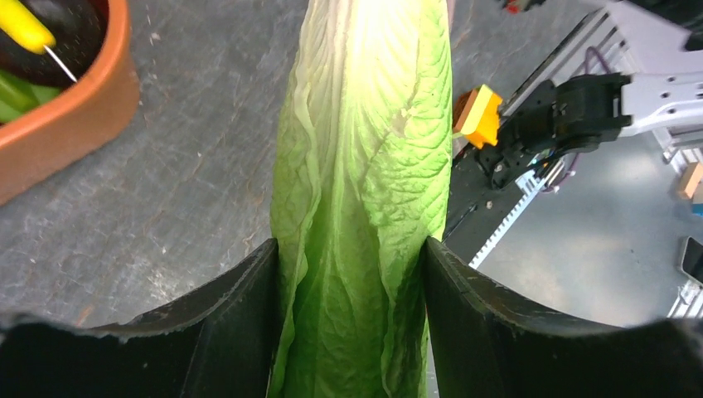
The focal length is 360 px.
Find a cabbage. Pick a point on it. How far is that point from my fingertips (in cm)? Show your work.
Where the fingertips would meet: pixel (352, 244), depth ~ 14.9 cm
Cabbage: pixel (362, 166), depth ~ 12.9 cm
Ahead = object depth - fingertip depth = 12.9 - 14.9 = -2.0 cm
Right of the fingertips ~ 0.4 cm
Down from the fingertips ~ -3.1 cm
Straight-line distance = sqrt(ahead**2 + right**2 + down**2) = sqrt((-2.0)**2 + 0.4**2 + (-3.1)**2) = 3.7 cm
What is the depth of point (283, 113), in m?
0.142
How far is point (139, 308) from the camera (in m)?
0.354
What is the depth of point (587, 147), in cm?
42.5
